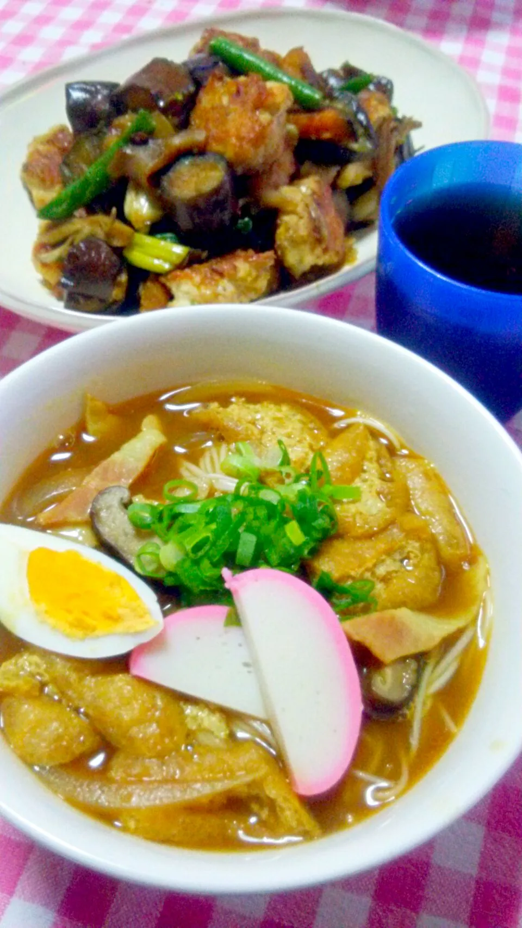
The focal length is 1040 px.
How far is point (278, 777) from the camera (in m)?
0.338
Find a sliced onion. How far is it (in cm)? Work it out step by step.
Position in the image: (134, 790)
Edges: (39, 775), (247, 782)
Size in the image = √((247 − 39)² + (782 − 775)²) = 208 px
Physical size ≈ 6.7 cm
Depth = focal length × physical size / size in the image = 1040 × 6.7 / 208 = 33.5 cm
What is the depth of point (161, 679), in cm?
34.6
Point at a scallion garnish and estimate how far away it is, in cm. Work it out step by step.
Position in the image: (244, 526)
Edges: (142, 545), (359, 497)
Size in the image = √((359 − 142)² + (545 − 497)²) = 222 px
Physical size ≈ 7.8 cm
Depth = focal length × physical size / size in the image = 1040 × 7.8 / 222 = 36.5 cm
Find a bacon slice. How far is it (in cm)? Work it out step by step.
Position in the image: (108, 475)
Edges: (44, 526), (161, 430)
Size in the image = √((161 − 44)² + (526 − 430)²) = 151 px
Physical size ≈ 5.8 cm
Depth = focal length × physical size / size in the image = 1040 × 5.8 / 151 = 39.9 cm
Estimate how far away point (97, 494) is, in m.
0.392
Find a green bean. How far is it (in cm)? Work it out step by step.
Position in the image: (265, 70)
Edges: (211, 41), (323, 103)
Size in the image = √((323 − 211)² + (103 − 41)²) = 128 px
Physical size ≈ 6.9 cm
Depth = focal length × physical size / size in the image = 1040 × 6.9 / 128 = 56.1 cm
